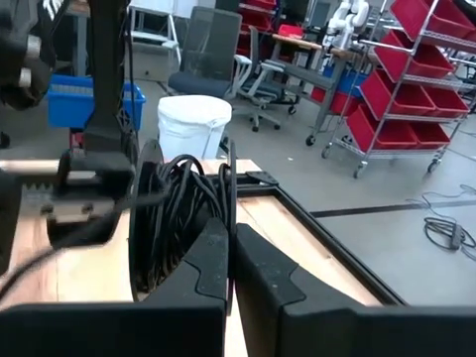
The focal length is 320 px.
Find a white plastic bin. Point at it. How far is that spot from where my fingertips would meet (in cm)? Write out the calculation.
Where the fingertips would meet: pixel (231, 234), depth: about 10.9 cm
White plastic bin: pixel (194, 115), depth: about 170.9 cm
Forward = object depth - fingertip depth = 170.9 - 10.9 = 160.0 cm
Right of the fingertips: about -3.8 cm
Down from the fingertips: about -36.3 cm
Distance = sqrt(forward^2 + right^2 + down^2) = sqrt(160.0^2 + (-3.8)^2 + (-36.3)^2) = 164.1 cm
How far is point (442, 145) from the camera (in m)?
3.222
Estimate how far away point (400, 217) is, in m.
2.418
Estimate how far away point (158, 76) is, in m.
4.851
